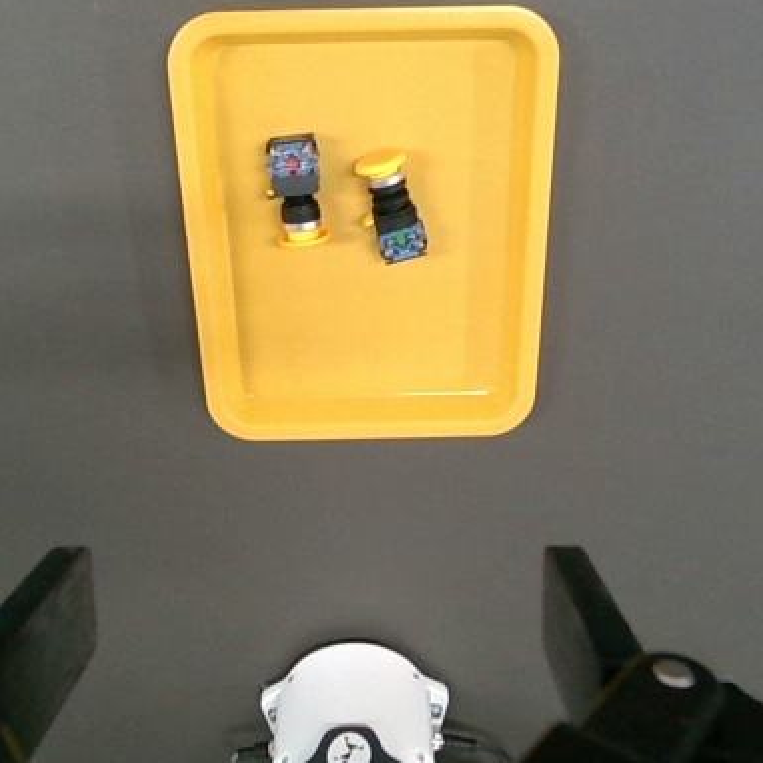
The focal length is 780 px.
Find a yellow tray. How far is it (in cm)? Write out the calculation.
Location: (330, 340)
Edges: (362, 11), (372, 436)
Size in the image = √((372 - 362)² + (436 - 11)²) = 425 px
True size ≈ 33.1 cm
Distance = focal length · true size / size in the image = 780 · 33.1 / 425 = 60.7 cm
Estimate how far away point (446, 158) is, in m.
0.575
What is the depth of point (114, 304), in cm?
62.3
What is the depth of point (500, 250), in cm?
60.2
